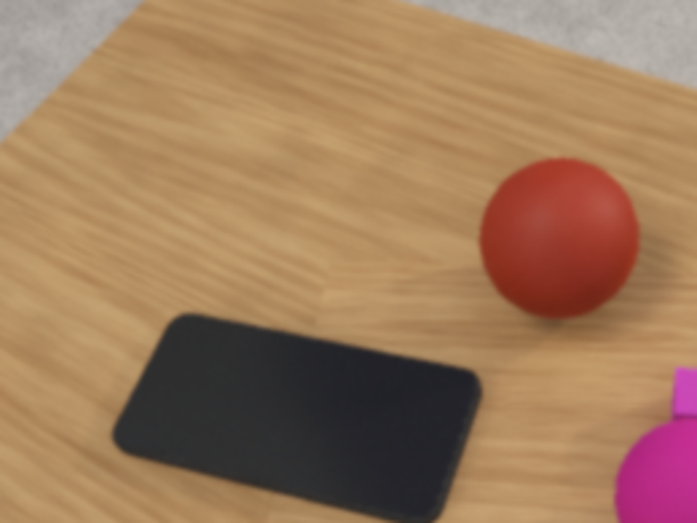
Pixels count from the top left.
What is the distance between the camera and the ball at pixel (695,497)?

Close to 30.7 centimetres.

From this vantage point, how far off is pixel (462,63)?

That's 53.8 centimetres.

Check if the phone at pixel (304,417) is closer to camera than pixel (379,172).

Yes.

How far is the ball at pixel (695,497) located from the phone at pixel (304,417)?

My estimate is 17.0 centimetres.

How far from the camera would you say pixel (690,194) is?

Close to 45.2 centimetres.

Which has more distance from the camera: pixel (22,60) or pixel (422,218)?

I'd go with pixel (22,60).

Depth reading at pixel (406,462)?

Maybe 39.0 centimetres.

